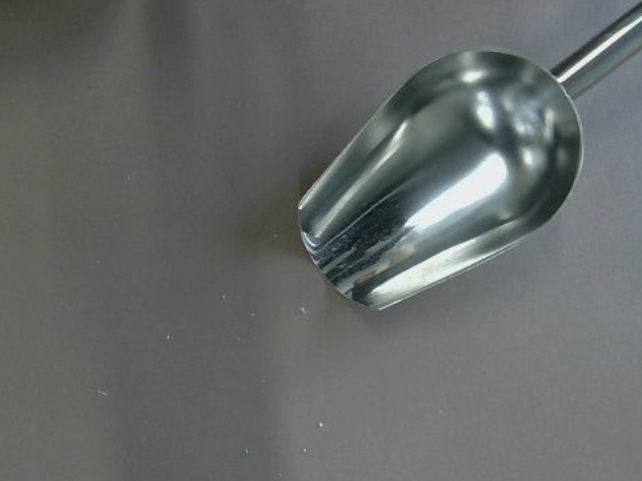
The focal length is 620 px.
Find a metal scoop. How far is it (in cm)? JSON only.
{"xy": [441, 177], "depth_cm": 30.5}
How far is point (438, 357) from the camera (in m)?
0.33
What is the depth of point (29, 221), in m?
0.34
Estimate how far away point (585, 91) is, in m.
0.30
